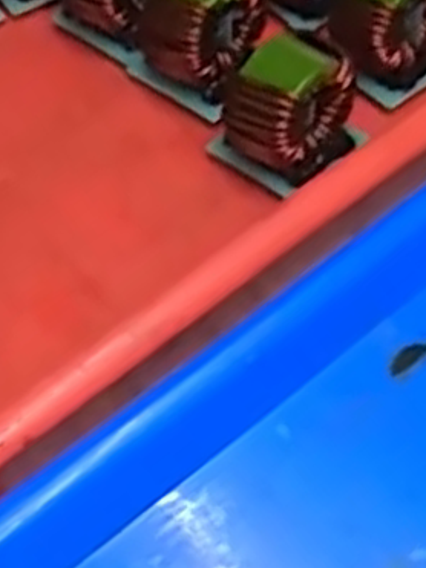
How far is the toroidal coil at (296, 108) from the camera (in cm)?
39.5
